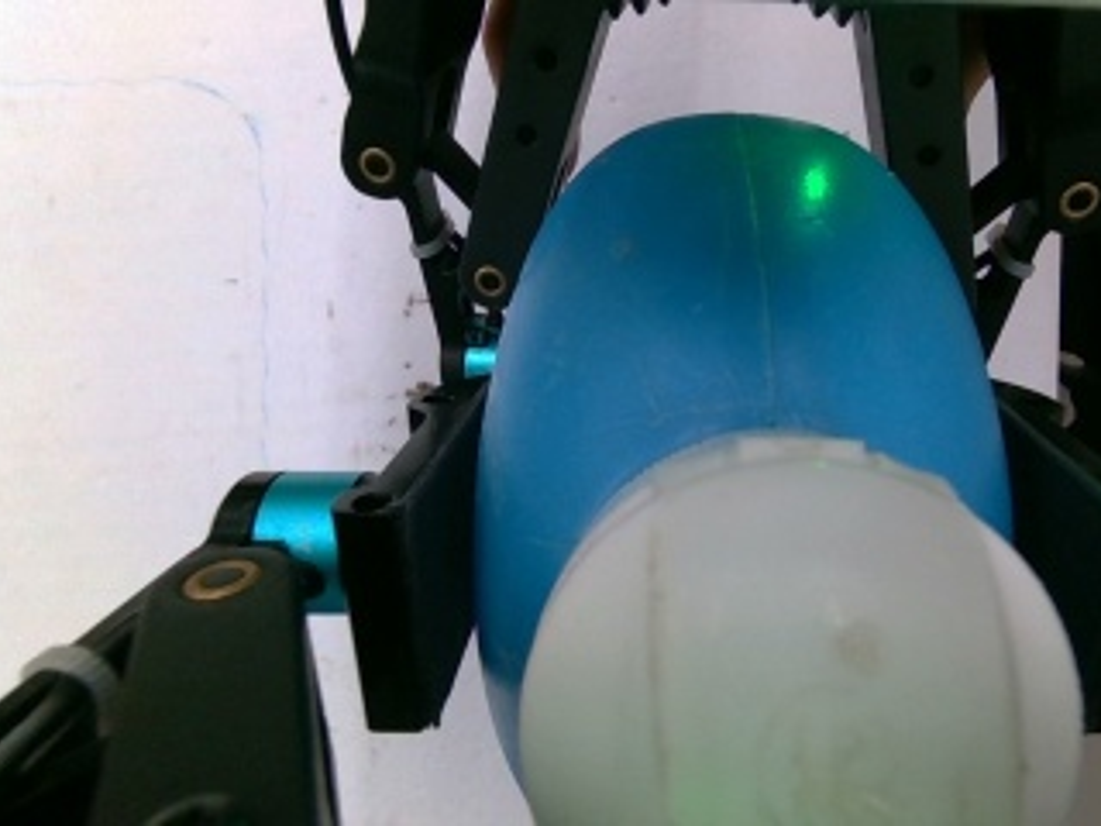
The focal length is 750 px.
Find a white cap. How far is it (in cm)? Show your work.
Location: (799, 662)
Edge pixels: (541, 629), (1057, 629)
Size in the image = 1057 - 541 = 516 px
Actual size ≈ 4.0 cm
Depth = focal length * actual size / size in the image = 750 * 4.0 / 516 = 5.8 cm
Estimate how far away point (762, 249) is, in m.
0.08
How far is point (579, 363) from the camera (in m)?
0.08
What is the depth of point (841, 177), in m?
0.09
